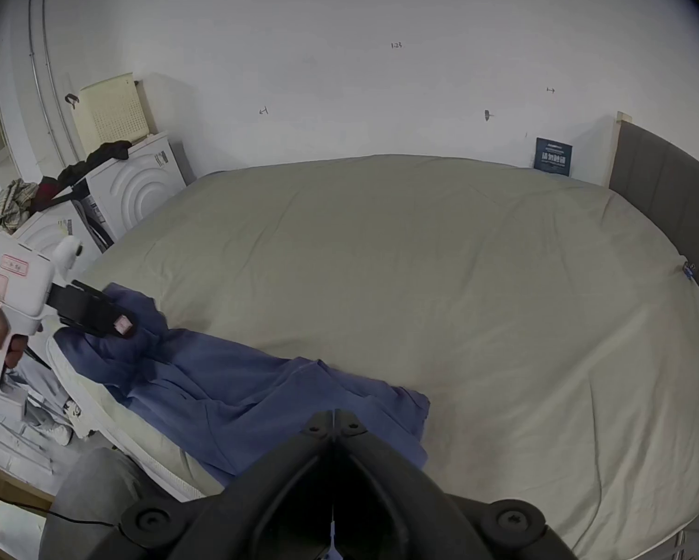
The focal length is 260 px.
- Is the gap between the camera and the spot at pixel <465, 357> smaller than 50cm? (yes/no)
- yes
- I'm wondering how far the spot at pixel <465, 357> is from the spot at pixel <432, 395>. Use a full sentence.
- Taking depth into account, the spot at pixel <432, 395> and the spot at pixel <465, 357> are 6.8cm apart.
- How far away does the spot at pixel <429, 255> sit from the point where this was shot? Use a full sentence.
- The range from the camera to the spot at pixel <429, 255> is 45.6cm.
